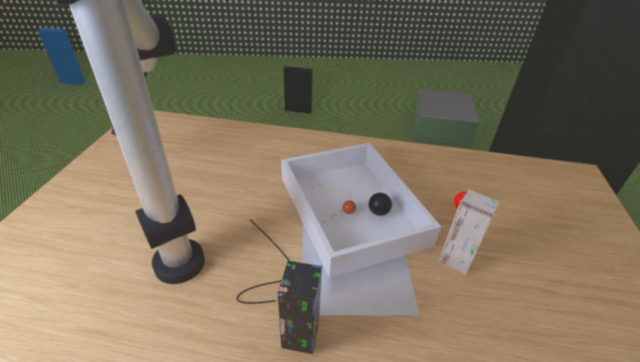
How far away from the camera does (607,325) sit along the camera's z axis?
0.83 meters

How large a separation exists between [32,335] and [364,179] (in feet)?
2.97

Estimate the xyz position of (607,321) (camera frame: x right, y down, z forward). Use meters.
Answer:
(0.641, 0.314, 0.840)

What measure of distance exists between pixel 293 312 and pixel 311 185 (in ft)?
1.76

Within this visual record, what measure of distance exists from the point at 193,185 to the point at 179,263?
339mm

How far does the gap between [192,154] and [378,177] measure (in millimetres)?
631

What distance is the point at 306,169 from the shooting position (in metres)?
1.19

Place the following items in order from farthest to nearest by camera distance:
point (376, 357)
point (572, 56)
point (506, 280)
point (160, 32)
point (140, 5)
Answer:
point (572, 56) → point (506, 280) → point (160, 32) → point (376, 357) → point (140, 5)

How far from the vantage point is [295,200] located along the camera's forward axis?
107.5cm

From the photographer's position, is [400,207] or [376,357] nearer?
[376,357]

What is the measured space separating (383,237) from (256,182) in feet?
1.40

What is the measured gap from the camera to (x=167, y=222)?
2.576 ft

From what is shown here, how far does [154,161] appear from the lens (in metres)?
0.69

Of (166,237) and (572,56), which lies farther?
(572,56)

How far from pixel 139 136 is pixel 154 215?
191 mm

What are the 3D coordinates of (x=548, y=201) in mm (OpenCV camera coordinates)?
(697, 63, 1149)

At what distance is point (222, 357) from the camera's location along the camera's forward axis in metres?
0.75

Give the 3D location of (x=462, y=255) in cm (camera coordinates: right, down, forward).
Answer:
(34.1, 17.8, 90.2)

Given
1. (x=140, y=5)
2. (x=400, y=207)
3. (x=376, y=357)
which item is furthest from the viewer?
(x=400, y=207)

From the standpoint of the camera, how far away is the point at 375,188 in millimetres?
1166

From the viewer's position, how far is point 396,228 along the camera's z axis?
1.04m

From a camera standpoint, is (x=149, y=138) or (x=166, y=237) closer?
(x=149, y=138)

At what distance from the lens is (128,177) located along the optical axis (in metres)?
1.17
